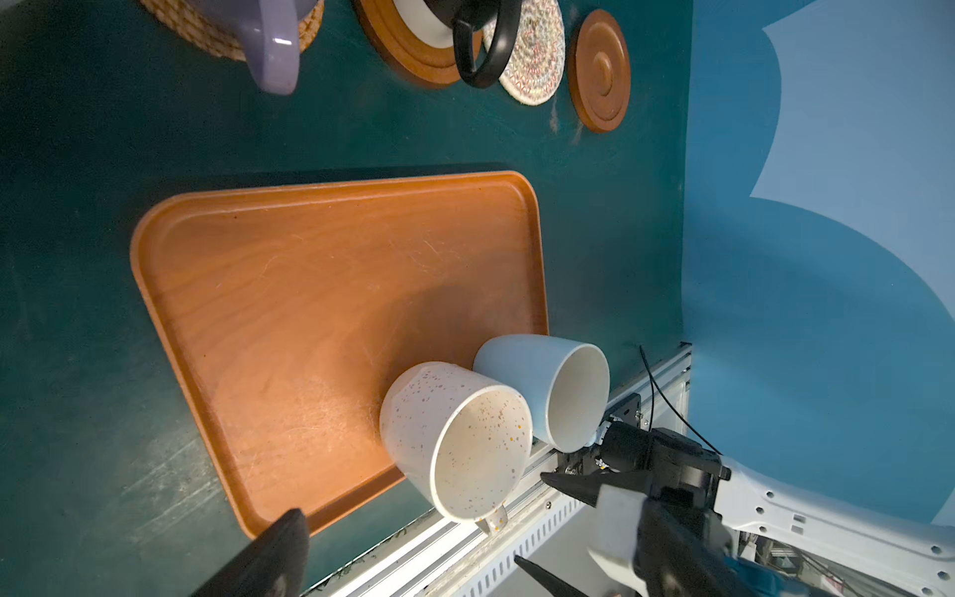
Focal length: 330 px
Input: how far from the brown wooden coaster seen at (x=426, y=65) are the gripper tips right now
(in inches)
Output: 11.2 inches
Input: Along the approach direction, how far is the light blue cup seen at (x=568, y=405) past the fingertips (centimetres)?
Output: 17.4 centimetres
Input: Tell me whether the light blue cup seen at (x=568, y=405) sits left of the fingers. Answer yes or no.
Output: no
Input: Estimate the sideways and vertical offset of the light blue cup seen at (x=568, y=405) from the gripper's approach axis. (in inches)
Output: 3.5 inches to the right; 4.1 inches down
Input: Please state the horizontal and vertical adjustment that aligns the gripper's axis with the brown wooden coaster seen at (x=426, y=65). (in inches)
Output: 1.2 inches to the left; 5.5 inches up
